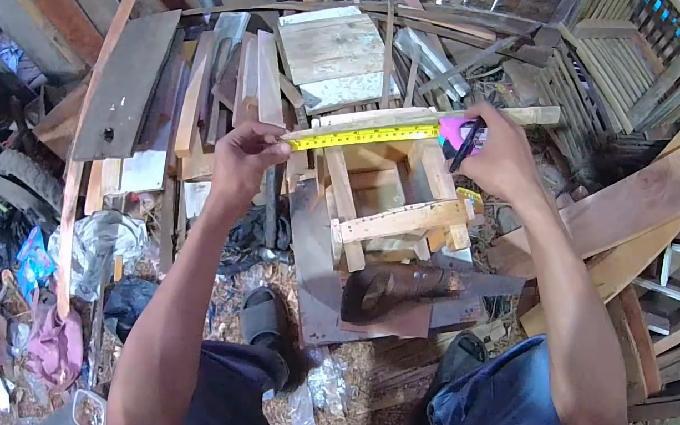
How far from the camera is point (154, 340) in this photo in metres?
0.247

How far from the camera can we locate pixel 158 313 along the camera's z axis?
264mm

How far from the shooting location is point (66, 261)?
69.8 cm

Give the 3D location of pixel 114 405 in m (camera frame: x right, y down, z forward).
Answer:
(-0.183, 0.153, 0.199)

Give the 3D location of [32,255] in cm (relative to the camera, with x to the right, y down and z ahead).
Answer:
(-103.7, 11.7, 79.9)

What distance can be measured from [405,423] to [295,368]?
0.292 meters

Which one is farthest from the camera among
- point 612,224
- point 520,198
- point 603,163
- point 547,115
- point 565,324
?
point 603,163

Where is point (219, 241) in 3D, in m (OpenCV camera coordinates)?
(-0.126, 0.029, 0.345)

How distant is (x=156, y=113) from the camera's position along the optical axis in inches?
25.79

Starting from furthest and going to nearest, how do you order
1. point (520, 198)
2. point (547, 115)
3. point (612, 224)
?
point (612, 224)
point (547, 115)
point (520, 198)

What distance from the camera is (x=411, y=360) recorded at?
71.7cm

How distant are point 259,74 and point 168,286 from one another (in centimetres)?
64.0

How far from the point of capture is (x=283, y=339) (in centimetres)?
73.2

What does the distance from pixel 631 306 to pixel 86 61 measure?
186.4 cm

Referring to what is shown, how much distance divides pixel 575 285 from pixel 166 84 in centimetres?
83.8

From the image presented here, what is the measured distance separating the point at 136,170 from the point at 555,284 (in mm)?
806

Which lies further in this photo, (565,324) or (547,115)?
(547,115)

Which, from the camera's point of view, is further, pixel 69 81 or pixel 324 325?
pixel 69 81

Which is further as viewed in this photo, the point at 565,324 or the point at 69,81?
the point at 69,81

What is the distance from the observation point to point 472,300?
559 millimetres

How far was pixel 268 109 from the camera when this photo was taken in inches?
28.86

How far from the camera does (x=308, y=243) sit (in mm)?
607

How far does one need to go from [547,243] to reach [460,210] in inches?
5.81
